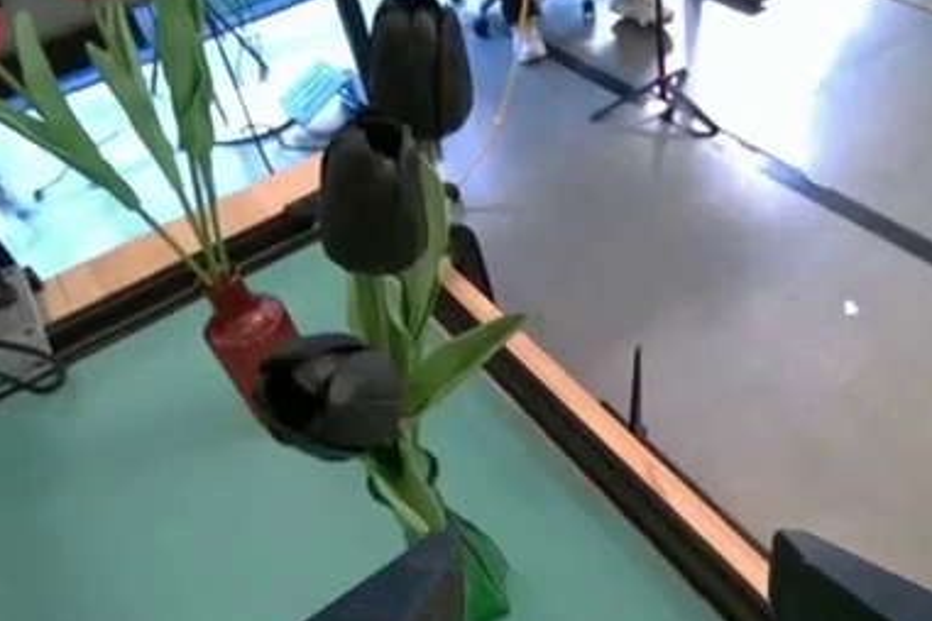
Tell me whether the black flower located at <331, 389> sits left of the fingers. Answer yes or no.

Yes

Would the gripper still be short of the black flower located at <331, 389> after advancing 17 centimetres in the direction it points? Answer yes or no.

No

